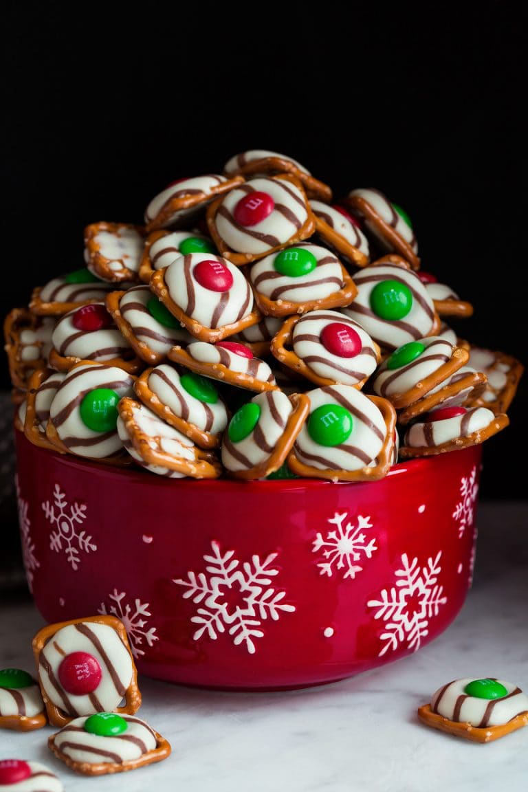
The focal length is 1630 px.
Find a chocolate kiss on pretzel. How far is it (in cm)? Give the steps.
Location: (85, 668)
Opposite edges: (48, 624), (130, 714)
Apparent size = √((130 - 48)² + (714 - 624)²) = 122 px
Actual size ≈ 3.7 cm
Depth = focal length · actual size / apparent size = 1630 · 3.7 / 122 = 49.4 cm
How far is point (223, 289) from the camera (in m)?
0.504
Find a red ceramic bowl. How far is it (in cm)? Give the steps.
Location: (254, 564)
Opposite edges: (25, 555), (469, 574)
Apparent size = √((469 - 25)² + (574 - 555)²) = 444 px
Actual size ≈ 13.7 cm
Depth = focal length · actual size / apparent size = 1630 · 13.7 / 444 = 50.3 cm
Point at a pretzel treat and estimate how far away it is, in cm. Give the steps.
Location: (108, 744)
Opposite edges: (47, 744), (169, 744)
Apparent size = 169 - 47 = 122 px
Actual size ≈ 3.6 cm
Depth = focal length · actual size / apparent size = 1630 · 3.6 / 122 = 48.1 cm
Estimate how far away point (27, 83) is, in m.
0.628
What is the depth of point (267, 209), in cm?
52.4
